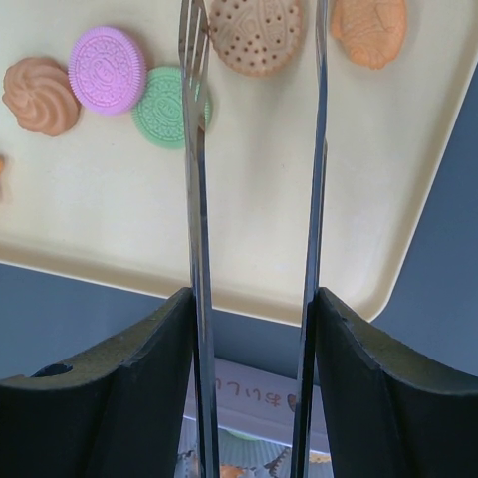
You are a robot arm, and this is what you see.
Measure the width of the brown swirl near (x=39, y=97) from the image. I'd put it at 3.6 cm.
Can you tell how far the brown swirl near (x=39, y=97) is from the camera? Close to 20.9 cm.
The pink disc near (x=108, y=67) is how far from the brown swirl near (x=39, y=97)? 4.2 cm or so.
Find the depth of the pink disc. The depth is 20.5 cm.
